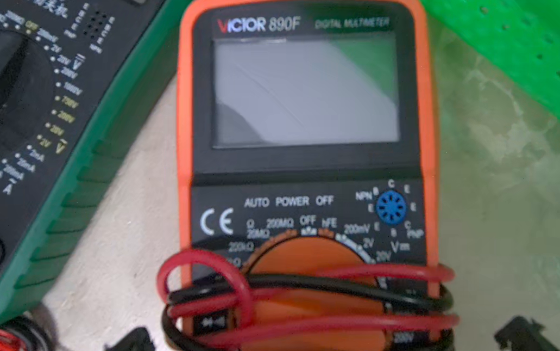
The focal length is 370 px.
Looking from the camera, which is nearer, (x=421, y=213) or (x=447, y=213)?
(x=421, y=213)

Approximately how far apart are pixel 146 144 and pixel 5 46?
0.057 metres

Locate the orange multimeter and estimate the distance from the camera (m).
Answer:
[307,214], 0.107 m

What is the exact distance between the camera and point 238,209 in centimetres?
11.1

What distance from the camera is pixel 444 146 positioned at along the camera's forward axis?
14.4cm

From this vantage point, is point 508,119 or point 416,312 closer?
point 416,312

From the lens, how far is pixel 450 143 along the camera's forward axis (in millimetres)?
144

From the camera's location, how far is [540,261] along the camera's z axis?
0.135m

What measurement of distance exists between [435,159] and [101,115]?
0.117 meters

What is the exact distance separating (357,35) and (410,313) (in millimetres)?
77

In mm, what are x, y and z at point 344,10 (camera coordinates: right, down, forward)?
(20, -48, 109)

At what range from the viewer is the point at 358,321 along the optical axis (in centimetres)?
9.8

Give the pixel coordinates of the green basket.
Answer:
[551,5]

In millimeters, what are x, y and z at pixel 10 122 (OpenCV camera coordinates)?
(-95, -19, 146)

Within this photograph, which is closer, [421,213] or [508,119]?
[421,213]

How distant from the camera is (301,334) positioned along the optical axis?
0.102 metres

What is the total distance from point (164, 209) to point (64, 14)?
0.077 metres

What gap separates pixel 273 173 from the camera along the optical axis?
111 mm

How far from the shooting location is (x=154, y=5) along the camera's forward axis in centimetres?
14.0
